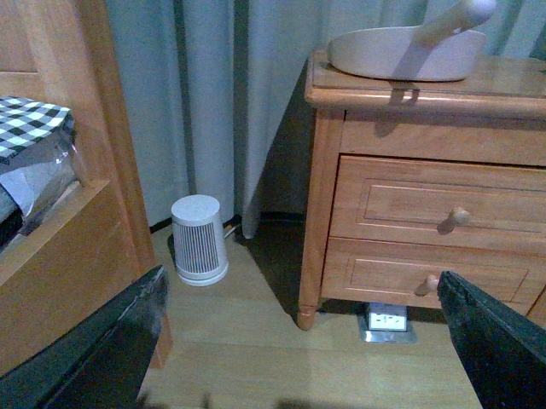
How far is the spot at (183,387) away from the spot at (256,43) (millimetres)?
approx. 658 mm

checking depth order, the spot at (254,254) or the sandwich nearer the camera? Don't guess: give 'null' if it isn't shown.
null

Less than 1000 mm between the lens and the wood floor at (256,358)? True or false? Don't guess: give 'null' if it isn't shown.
true

